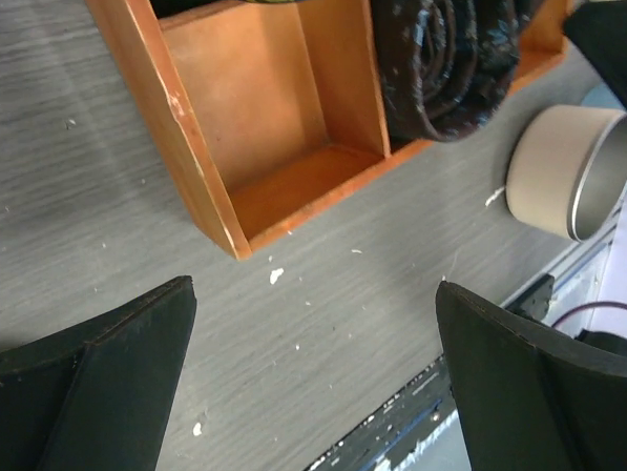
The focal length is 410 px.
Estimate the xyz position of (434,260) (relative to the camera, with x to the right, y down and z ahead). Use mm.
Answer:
(102, 21, 346)

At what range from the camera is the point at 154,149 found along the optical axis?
18.1 cm

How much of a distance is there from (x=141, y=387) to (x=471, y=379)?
0.089 metres

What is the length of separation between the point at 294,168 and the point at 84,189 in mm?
96

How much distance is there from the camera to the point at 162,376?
0.119 m

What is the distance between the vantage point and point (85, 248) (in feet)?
0.583

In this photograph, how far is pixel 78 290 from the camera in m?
0.182

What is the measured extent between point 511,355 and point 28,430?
9.3cm

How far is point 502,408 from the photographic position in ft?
0.313

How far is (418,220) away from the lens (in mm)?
314

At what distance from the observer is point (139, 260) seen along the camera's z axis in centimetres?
19.4

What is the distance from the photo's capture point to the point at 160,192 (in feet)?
0.620

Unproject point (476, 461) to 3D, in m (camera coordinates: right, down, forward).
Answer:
(0.045, 0.062, 0.111)

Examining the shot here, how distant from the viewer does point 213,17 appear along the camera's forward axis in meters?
0.176

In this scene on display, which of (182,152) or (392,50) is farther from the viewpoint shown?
(392,50)

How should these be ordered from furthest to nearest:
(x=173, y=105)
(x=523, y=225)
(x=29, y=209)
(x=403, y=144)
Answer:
(x=523, y=225) > (x=403, y=144) > (x=29, y=209) > (x=173, y=105)

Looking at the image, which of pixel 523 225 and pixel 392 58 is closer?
pixel 392 58

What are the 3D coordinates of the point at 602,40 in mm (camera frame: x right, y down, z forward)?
(123, -83, 173)

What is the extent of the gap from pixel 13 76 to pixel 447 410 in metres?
0.484

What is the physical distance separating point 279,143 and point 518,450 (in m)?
0.168

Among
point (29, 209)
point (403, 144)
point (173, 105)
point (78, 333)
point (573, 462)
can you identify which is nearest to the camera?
point (573, 462)

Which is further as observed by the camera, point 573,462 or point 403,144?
point 403,144

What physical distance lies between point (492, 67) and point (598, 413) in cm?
19.2
